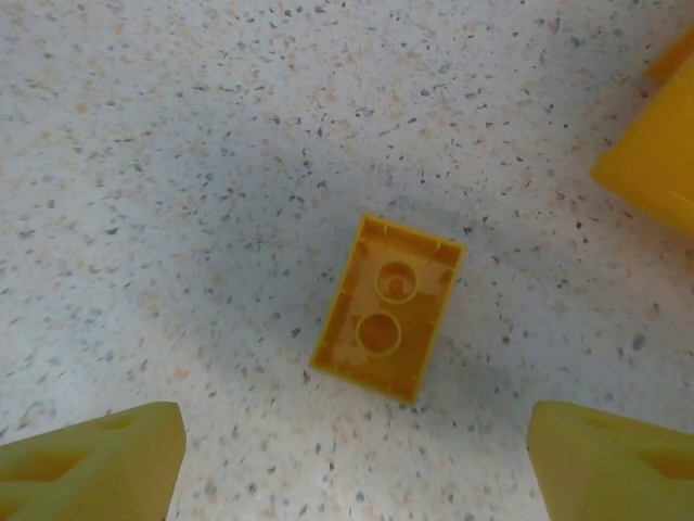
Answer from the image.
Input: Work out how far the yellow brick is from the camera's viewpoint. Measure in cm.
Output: 13.3
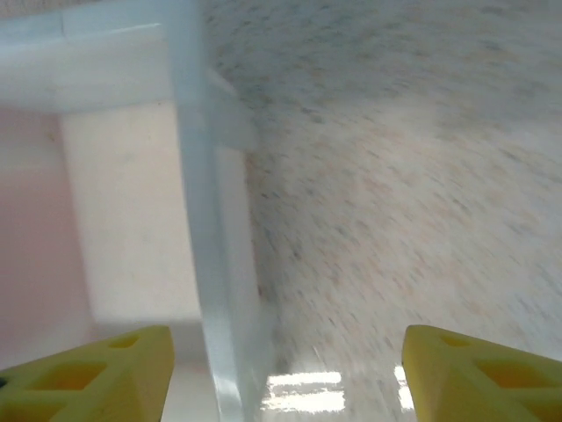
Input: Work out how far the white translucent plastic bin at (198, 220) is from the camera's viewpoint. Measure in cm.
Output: 10.0
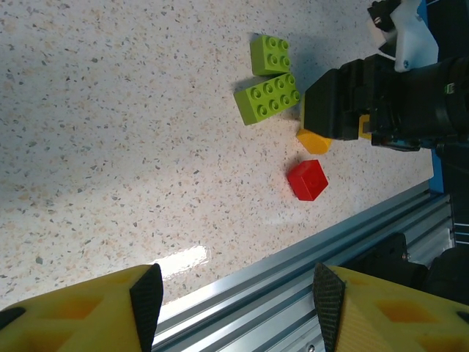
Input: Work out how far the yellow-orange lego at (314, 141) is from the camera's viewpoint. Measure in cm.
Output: 30.3
